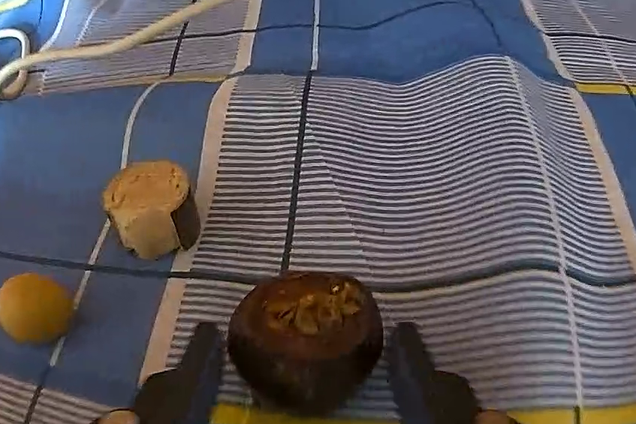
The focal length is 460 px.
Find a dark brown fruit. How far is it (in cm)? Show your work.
Position in the image: (305, 340)
Edge pixels: (305, 272), (305, 416)
Span in pixels = 416 − 272 = 144 px
True span ≈ 4.0 cm
Distance = focal length × true span ÷ span in pixels = 460 × 4.0 ÷ 144 = 12.8 cm
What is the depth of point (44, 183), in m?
0.194
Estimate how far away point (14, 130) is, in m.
0.209
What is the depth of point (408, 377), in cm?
9.6
